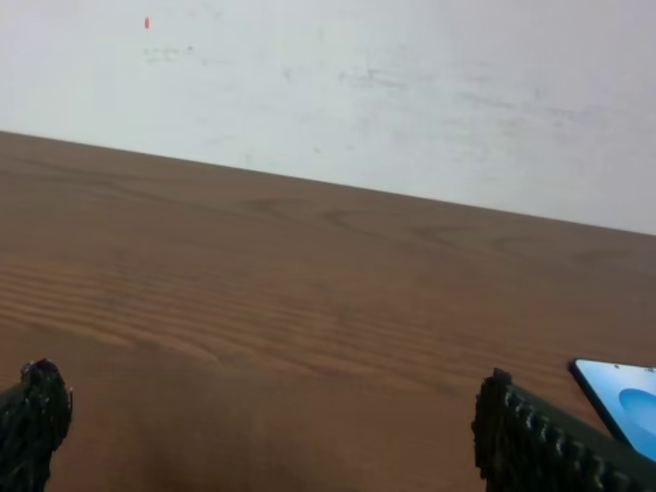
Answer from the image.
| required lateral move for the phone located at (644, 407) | right |
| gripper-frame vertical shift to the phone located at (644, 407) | 18.0 cm down |
